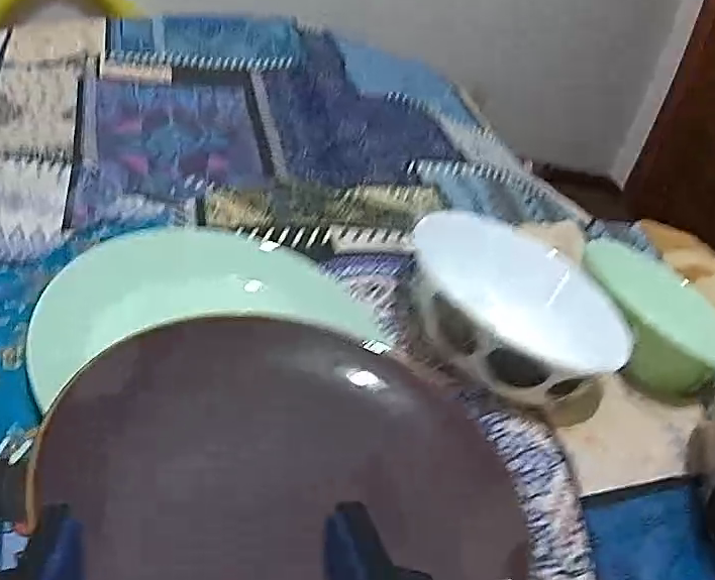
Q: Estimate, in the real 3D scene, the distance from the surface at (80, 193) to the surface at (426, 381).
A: 34.9 centimeters
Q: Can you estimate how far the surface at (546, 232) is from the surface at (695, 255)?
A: 18.7 centimeters
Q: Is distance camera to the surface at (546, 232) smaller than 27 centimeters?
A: nope
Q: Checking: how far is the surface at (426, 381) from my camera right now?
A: 28.1 centimeters
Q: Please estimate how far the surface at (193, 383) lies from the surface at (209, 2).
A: 139.3 centimeters
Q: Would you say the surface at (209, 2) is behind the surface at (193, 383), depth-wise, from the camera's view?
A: yep
